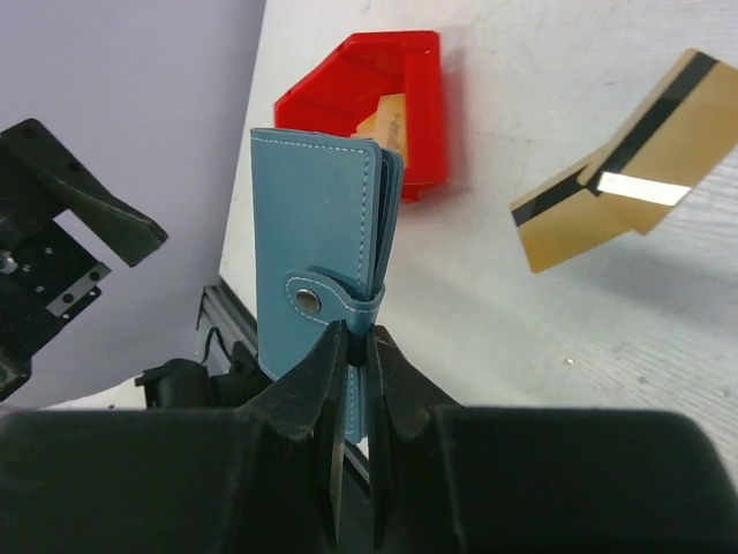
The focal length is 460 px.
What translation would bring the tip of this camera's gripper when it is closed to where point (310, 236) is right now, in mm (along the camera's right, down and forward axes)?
(-15, -32, 1)

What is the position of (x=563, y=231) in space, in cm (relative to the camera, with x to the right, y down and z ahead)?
(12.5, -2.8, 28.6)

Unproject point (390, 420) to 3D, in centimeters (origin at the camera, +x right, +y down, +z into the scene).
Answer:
(0.4, 2.3, 7.1)

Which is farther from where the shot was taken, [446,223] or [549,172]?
[446,223]

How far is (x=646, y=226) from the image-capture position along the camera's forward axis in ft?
0.812

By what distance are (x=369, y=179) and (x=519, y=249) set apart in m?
0.212

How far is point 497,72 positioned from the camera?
1.087 feet

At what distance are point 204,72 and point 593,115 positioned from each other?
63.6 centimetres

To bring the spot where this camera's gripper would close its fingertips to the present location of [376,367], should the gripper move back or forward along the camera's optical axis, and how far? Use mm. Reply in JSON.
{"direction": "back", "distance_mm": 48}

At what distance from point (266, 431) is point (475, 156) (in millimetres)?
337

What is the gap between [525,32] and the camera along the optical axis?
31.3 centimetres

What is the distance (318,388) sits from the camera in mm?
89

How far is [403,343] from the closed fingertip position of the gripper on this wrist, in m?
0.262

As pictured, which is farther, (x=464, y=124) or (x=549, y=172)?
(x=464, y=124)

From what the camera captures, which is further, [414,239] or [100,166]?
[100,166]

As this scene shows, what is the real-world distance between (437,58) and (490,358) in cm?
22.9

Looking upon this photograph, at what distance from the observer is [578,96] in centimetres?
28.1

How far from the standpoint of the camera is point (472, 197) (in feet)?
1.141

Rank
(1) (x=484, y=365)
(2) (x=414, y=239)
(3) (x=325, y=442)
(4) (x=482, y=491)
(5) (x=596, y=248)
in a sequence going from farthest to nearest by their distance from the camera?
(2) (x=414, y=239) → (1) (x=484, y=365) → (5) (x=596, y=248) → (3) (x=325, y=442) → (4) (x=482, y=491)

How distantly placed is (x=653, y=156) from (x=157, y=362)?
0.852 meters

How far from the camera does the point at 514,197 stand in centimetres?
31.7

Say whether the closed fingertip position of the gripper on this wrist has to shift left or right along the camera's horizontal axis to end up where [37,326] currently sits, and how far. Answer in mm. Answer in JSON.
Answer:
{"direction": "left", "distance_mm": 183}

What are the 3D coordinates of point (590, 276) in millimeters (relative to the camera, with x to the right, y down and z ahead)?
(135, 1, 271)

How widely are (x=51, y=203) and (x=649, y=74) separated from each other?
1.145 feet

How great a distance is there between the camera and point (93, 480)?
0.030 m

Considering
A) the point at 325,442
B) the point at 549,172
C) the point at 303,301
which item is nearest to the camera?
the point at 325,442

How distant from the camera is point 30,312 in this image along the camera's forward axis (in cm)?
25.3
